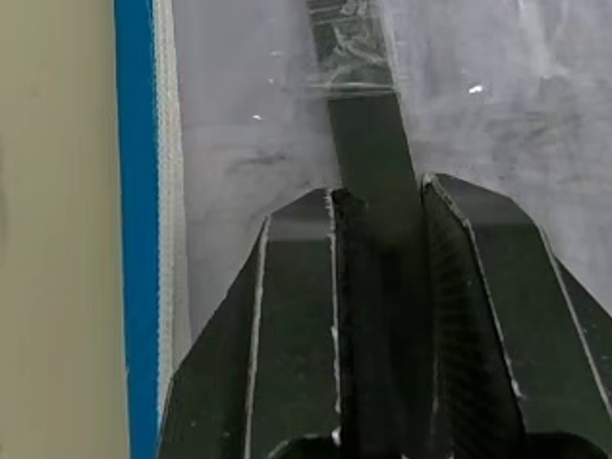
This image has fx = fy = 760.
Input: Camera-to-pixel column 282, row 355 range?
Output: The z-distance from the camera to pixel column 282, row 355 is 6.5 centimeters.
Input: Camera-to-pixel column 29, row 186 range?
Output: The z-distance from the camera to pixel column 29, row 186 is 11.7 centimeters.
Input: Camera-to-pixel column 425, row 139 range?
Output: The z-distance from the camera to pixel column 425, row 139 is 11.0 centimeters.
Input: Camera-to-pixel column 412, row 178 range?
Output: The z-distance from the camera to pixel column 412, row 178 is 10.6 centimeters.
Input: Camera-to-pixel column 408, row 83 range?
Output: The z-distance from the camera to pixel column 408, row 83 is 11.1 centimeters.
